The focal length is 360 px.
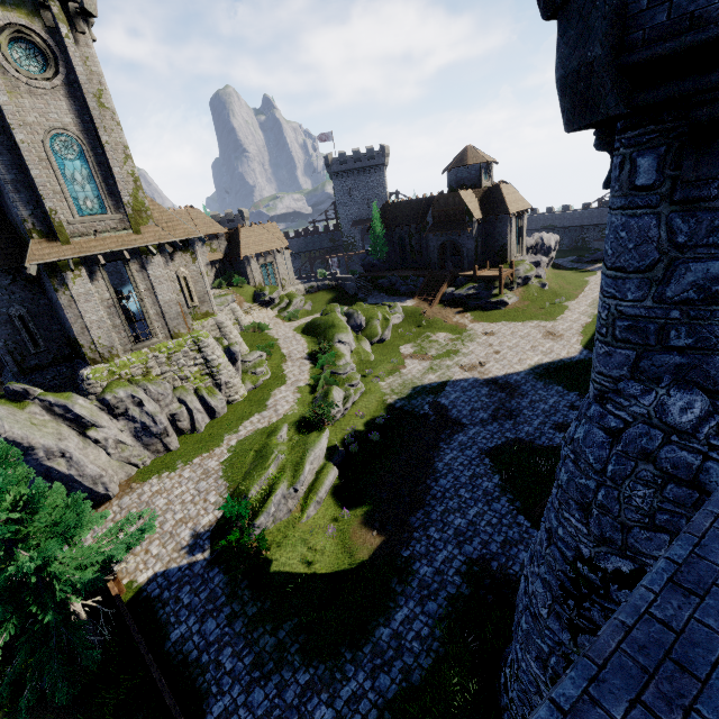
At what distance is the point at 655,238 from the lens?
15.3 feet

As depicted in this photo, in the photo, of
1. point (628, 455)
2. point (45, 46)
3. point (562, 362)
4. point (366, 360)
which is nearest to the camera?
point (628, 455)

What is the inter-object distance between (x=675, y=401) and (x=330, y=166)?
70.3m

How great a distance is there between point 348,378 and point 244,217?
5258 cm

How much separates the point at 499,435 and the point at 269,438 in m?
13.2

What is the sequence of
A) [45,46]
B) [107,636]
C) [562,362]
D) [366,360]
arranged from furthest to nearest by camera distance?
1. [366,360]
2. [562,362]
3. [45,46]
4. [107,636]

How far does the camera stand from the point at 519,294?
1640 inches

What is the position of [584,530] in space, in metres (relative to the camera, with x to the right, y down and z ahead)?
(3.85, 2.93, 6.14)

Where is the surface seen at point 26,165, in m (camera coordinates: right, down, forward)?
(-15.26, -8.88, 16.47)

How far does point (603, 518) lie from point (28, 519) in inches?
528

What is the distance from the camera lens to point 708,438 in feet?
16.1

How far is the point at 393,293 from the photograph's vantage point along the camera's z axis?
153 ft

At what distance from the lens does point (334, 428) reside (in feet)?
73.8

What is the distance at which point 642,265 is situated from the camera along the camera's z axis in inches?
191

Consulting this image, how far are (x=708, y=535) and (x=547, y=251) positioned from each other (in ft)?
171

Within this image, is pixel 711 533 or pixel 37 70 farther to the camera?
pixel 37 70

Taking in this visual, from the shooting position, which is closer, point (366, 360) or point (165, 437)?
point (165, 437)

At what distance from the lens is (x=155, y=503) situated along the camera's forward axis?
1714 centimetres

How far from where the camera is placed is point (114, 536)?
12672 mm

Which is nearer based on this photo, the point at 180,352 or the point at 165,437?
the point at 165,437

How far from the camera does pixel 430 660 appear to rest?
11.4 metres

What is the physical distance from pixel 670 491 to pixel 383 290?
44507 mm

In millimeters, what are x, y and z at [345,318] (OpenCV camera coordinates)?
(-1464, -4274, 37469)
